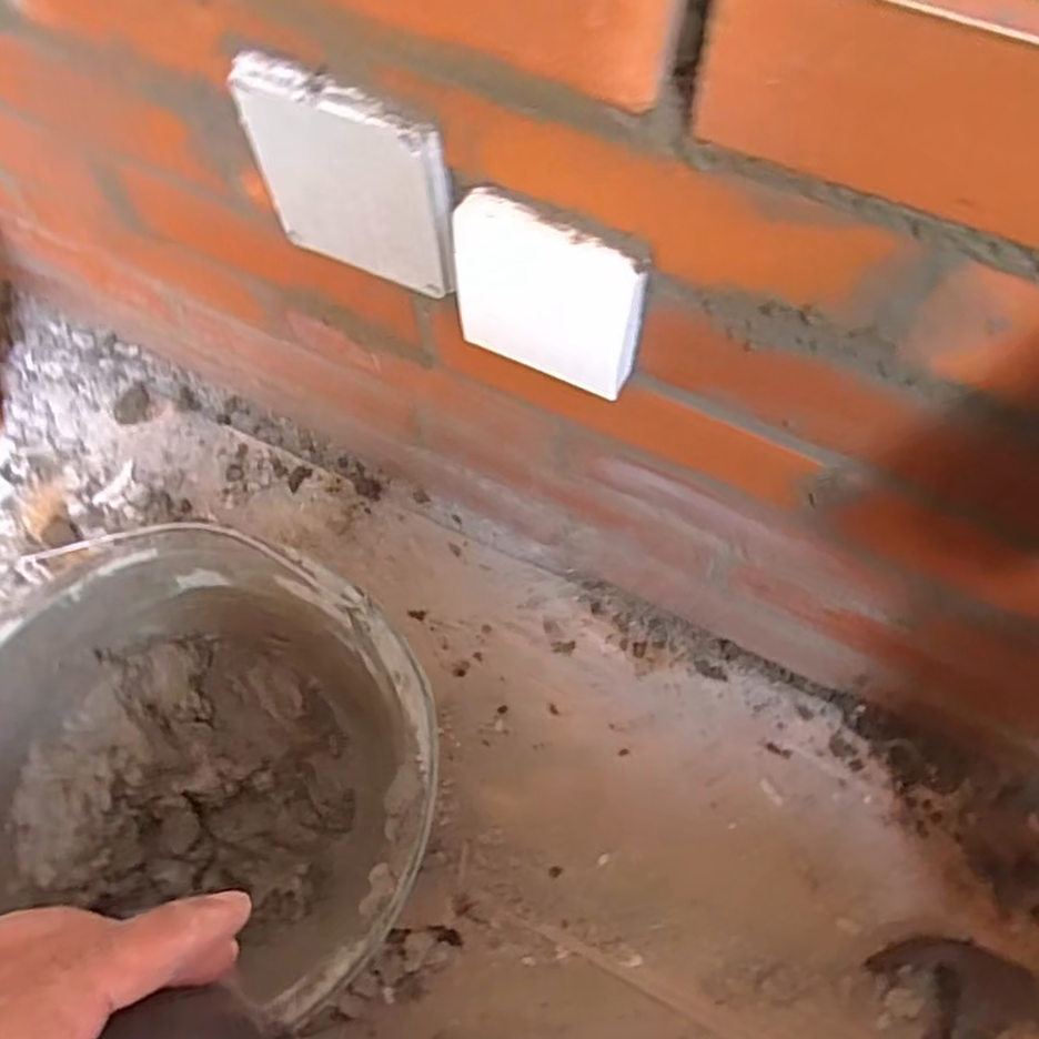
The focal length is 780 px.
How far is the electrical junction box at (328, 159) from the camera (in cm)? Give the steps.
Endpoints: (241, 52), (449, 294)
Real size ≈ 15.5 cm
Size in pixels = sqrt((449 - 241)^2 + (294 - 52)^2) = 319 px
Distance = focal length * real size / size in pixels = 780 * 15.5 / 319 = 37.9 cm
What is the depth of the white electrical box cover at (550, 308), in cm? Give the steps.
Endpoints: (453, 253), (640, 336)
Real size ≈ 9.6 cm
Size in pixels = sqrt((640 - 453)^2 + (336 - 253)^2) = 205 px
Distance = focal length * real size / size in pixels = 780 * 9.6 / 205 = 36.5 cm
